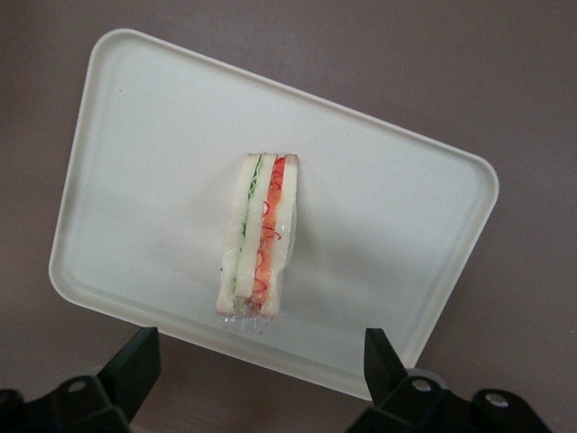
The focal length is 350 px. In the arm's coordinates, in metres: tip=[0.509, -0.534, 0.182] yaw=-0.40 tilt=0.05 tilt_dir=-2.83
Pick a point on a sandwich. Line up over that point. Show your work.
Sandwich: at (259, 240)
Where the gripper would land: (280, 259)
Error right in the picture ≈ -0.016 m
Error up in the picture ≈ 0.015 m
Picture right, in the arm's axes = (cos(yaw), sin(yaw)) = (cos(-0.40), sin(-0.40)) = (0.921, -0.389)
Picture up, in the arm's axes = (-sin(yaw), cos(yaw)) = (0.389, 0.921)
Move = error right · picture right + error up · picture up = -0.016 · (0.921, -0.389) + 0.015 · (0.389, 0.921) = (-0.009, 0.020) m
Target = tip + move = (0.509, -0.534) + (-0.009, 0.020) = (0.500, -0.514) m
Distance to move = √((-0.009)² + 0.020²) = 0.022 m
Lined up to begin with (within 0.02 m)? 0.022 ≥ 0.02, so no
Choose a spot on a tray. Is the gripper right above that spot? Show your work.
Tray: at (379, 226)
Where the gripper would land: (280, 259)
Error right in the picture ≈ 0.089 m
Error up in the picture ≈ 0.014 m
Picture right, in the arm's axes = (cos(yaw), sin(yaw)) = (cos(-0.40), sin(-0.40)) = (0.921, -0.389)
Picture up, in the arm's axes = (-sin(yaw), cos(yaw)) = (0.389, 0.921)
Move = error right · picture right + error up · picture up = 0.089 · (0.921, -0.389) + 0.014 · (0.389, 0.921) = (0.087, -0.022) m
Target = tip + move = (0.509, -0.534) + (0.087, -0.022) = (0.596, -0.556) m
Distance to move = √(0.087² + (-0.022)²) = 0.090 m
Lined up (within 0.02 m)? 0.090 ≥ 0.02, so no
